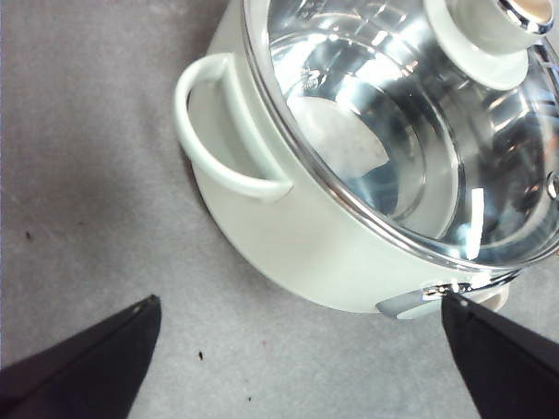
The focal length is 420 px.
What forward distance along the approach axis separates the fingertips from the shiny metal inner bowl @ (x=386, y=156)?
26.1 cm
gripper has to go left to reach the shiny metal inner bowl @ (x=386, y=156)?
no
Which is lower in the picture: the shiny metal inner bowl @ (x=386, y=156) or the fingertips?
the fingertips
